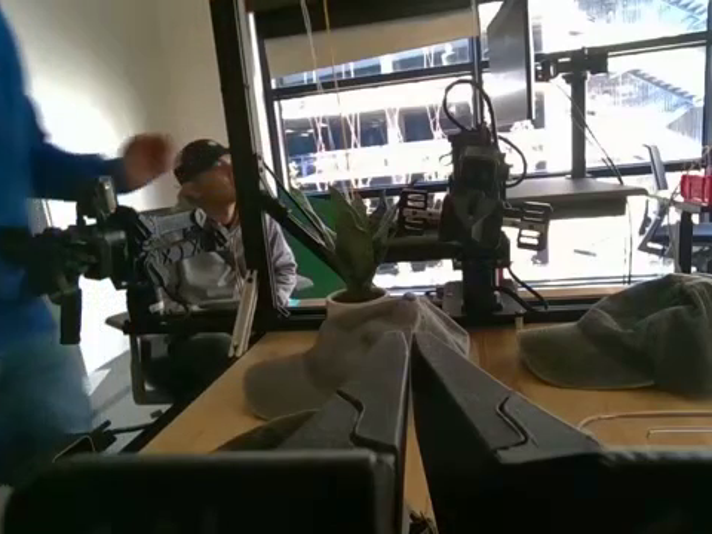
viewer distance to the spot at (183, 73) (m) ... 3.06
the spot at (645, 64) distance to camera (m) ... 3.02
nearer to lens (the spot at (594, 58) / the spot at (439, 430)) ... spot at (439, 430)
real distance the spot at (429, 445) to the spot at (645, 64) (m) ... 3.73
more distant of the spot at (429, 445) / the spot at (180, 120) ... spot at (180, 120)
